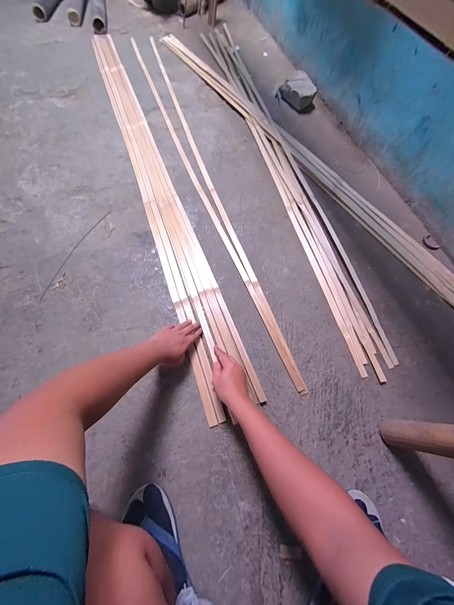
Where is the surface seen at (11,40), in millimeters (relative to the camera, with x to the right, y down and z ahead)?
(-1140, -1381, 1234)

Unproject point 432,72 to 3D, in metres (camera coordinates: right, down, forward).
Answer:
(0.597, -0.669, 0.680)

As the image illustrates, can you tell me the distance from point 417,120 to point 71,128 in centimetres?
131.2

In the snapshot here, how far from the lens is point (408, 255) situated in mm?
791

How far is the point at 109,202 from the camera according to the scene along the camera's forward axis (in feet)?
2.816

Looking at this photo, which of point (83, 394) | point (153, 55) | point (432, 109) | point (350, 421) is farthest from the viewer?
point (153, 55)

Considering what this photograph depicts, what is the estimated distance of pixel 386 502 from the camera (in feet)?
1.783

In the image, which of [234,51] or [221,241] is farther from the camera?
[234,51]

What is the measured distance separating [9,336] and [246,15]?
2.089 m

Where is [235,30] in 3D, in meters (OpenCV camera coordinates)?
(0.048, -1.605, 1.379)

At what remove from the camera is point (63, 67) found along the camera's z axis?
3.817 ft

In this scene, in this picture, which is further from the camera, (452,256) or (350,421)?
(452,256)

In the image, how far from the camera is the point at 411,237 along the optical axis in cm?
83.0

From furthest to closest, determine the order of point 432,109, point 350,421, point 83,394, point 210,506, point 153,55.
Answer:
1. point 153,55
2. point 432,109
3. point 350,421
4. point 210,506
5. point 83,394

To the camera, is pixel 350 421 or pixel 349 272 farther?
pixel 349 272

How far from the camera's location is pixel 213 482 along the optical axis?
53.9 cm

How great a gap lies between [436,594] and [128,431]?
56.0cm

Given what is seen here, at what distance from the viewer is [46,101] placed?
1057 mm

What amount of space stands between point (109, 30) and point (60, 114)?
0.726 metres

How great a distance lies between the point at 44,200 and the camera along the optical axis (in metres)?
0.841

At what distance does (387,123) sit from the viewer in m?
0.849

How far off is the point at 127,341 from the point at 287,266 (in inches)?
21.58

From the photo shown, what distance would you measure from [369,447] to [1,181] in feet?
4.807
